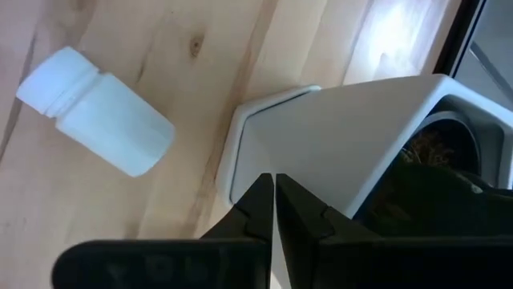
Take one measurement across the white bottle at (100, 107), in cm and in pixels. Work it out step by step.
Actual span ≈ 3.8 cm
Opposite edges: (78, 141), (119, 79)
Apparent span = sqrt((119 - 78)^2 + (141 - 79)^2) = 74 px
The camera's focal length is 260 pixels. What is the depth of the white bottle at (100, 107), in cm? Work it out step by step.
Distance = focal length * actual span / apparent span = 260 * 3.8 / 74 = 13.4 cm
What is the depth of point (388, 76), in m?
0.28
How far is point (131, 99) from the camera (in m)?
0.14
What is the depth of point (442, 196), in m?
0.10
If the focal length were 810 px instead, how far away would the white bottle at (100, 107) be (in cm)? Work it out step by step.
Distance = focal length * actual span / apparent span = 810 * 3.8 / 74 = 41.6 cm
